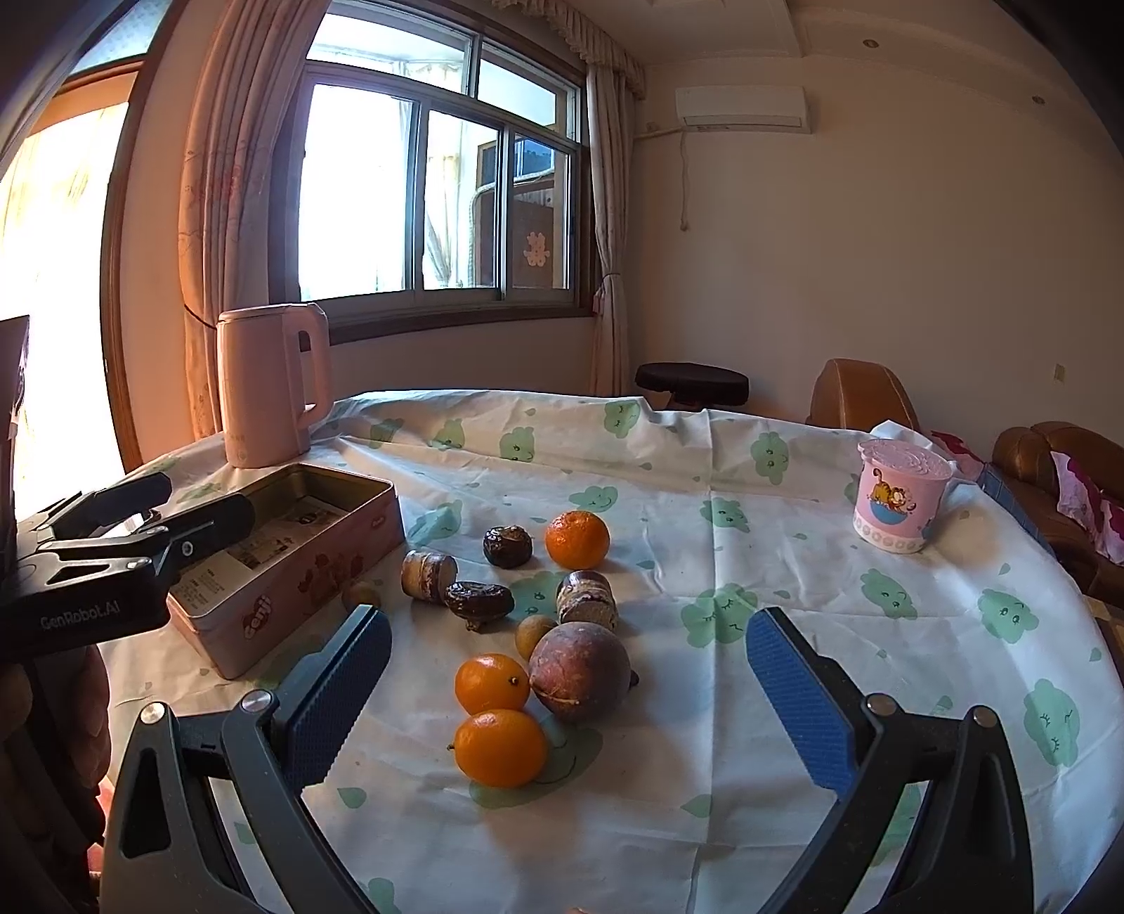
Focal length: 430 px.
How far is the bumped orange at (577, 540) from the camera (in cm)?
30.4
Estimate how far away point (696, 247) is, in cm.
219.6
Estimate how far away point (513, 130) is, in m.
1.558
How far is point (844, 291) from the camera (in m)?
1.821
